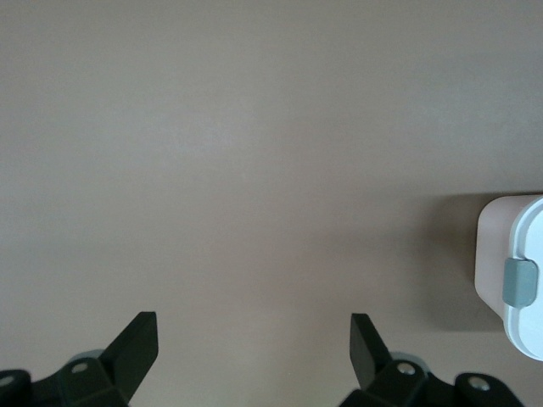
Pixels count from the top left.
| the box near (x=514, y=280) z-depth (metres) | 0.427 |
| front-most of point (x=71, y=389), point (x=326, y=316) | point (x=71, y=389) |
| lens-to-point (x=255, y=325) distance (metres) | 0.623 |
